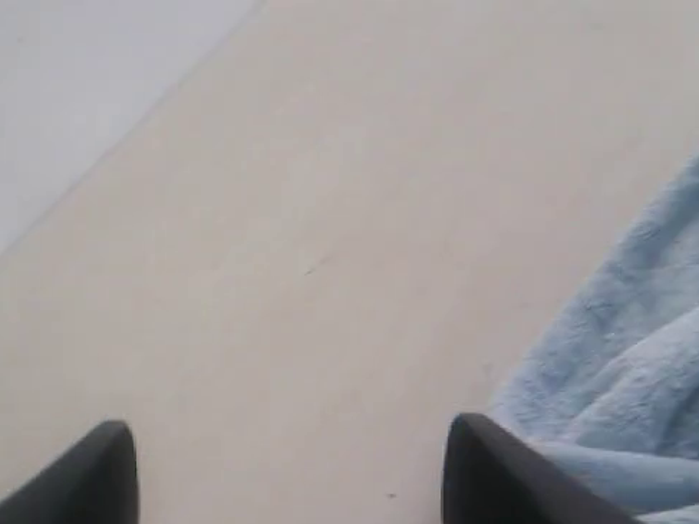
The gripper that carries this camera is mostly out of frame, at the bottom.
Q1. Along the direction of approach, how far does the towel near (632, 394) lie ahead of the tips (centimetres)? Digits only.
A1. 13.2

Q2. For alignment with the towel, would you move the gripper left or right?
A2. right

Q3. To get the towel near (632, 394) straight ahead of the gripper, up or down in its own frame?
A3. down

